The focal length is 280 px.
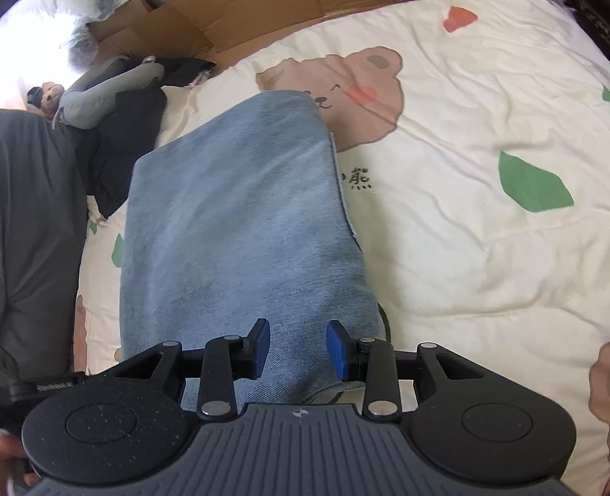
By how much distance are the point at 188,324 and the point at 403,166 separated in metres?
0.215

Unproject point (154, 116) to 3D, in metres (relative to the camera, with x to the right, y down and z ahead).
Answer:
(-0.280, -0.263, 0.433)

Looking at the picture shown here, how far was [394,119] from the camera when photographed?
9.77 inches

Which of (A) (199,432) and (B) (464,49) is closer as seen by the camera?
(A) (199,432)

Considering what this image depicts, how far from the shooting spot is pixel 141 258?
0.211 m

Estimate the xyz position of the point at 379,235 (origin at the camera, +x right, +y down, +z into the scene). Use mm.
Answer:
(62, -17, 225)

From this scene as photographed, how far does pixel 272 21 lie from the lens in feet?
1.470

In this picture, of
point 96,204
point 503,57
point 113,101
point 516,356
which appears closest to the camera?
point 516,356

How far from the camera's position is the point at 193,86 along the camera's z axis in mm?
469

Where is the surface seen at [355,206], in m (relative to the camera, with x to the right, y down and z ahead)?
(0.046, -0.044, 0.243)

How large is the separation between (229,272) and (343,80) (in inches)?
10.58

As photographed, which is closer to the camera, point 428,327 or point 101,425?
point 101,425

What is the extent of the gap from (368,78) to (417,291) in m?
0.248

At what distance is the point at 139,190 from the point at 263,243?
0.510ft

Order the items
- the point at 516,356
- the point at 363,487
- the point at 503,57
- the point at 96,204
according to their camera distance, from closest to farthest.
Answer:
the point at 363,487
the point at 516,356
the point at 503,57
the point at 96,204

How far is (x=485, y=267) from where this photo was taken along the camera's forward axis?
0.570 feet

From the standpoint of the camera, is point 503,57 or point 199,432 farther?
point 503,57

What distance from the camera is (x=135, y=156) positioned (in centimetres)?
44.3

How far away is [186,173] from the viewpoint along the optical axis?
0.710ft

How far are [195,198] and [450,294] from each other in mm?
204

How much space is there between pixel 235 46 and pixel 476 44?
21.35 inches

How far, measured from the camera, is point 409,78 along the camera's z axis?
253 millimetres

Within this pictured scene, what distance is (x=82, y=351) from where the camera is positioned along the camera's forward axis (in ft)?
1.472
